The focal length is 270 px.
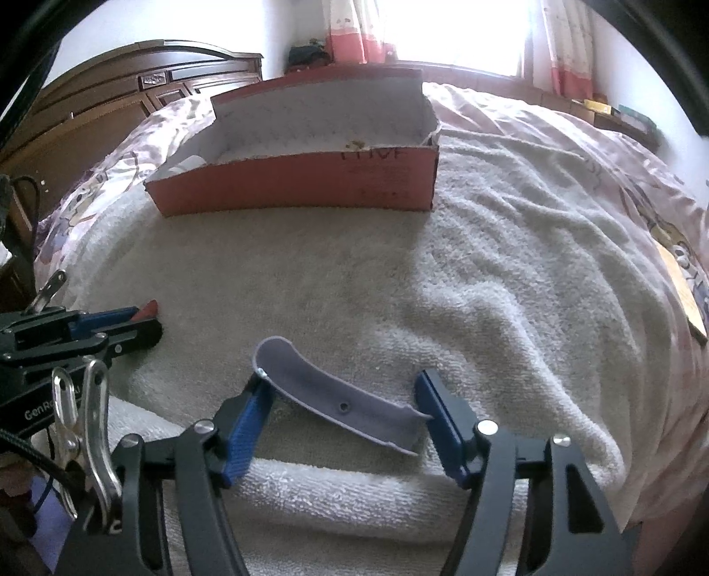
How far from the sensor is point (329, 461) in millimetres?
102

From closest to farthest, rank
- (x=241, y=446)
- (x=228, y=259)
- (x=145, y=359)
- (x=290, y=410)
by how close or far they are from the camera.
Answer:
(x=241, y=446)
(x=290, y=410)
(x=145, y=359)
(x=228, y=259)

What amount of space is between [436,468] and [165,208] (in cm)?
31.4

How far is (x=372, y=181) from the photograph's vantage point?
0.176 metres

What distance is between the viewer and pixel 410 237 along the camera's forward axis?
17.3 cm

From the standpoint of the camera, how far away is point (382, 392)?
11.7cm

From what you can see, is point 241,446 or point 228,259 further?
point 228,259

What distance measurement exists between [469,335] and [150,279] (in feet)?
0.767

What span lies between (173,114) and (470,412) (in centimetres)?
89.2

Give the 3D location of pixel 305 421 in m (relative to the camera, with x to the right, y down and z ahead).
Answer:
(-0.017, 0.053, 0.114)

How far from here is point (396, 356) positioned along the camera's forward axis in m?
0.127

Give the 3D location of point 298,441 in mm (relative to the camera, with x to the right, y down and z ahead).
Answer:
(-20, 61, 108)

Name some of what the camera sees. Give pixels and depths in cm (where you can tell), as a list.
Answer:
- box (301, 181): 18.5 cm
- pink patterned bedspread (621, 177)
- dark wooden headboard (132, 75)

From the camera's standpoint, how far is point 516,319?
0.417ft

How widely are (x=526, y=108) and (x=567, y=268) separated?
1.492ft

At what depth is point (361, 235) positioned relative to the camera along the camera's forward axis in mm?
179

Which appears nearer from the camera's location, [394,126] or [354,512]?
[354,512]

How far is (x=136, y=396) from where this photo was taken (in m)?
0.124
